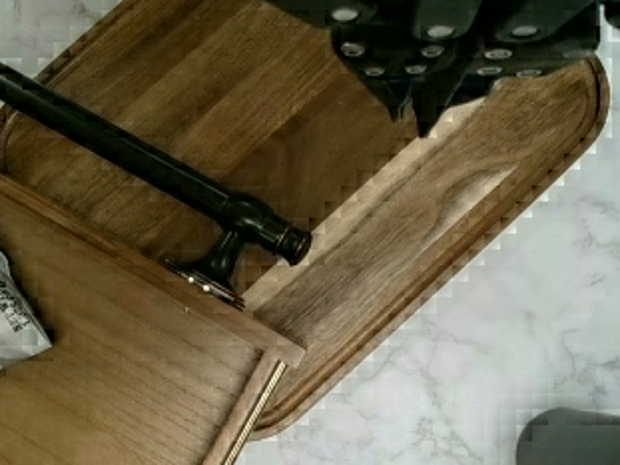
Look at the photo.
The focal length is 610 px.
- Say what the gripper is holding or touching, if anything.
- The gripper doesn't appear to be holding anything.
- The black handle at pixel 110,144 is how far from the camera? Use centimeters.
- 37.4 centimetres
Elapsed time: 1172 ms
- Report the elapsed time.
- 1172 ms
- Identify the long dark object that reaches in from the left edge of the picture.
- It is a black bar handle mounted on a wooden piece.
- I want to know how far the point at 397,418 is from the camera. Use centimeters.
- 43.8 centimetres
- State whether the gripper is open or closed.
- Closed or nearly closed.
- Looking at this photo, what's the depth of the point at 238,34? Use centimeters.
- 45.8 centimetres
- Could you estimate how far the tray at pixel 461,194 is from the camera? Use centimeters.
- 44.4 centimetres
